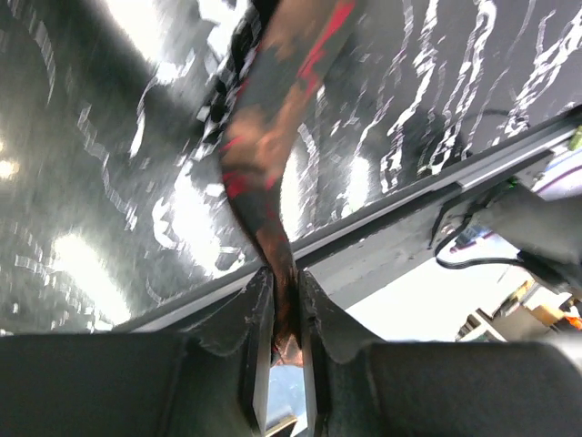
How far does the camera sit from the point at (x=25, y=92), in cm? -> 12.6 cm.
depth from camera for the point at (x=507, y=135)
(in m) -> 0.363 m.
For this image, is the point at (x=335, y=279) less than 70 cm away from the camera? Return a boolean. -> True
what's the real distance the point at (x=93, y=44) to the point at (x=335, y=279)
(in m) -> 0.282 m.
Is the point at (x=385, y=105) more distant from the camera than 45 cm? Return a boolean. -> False
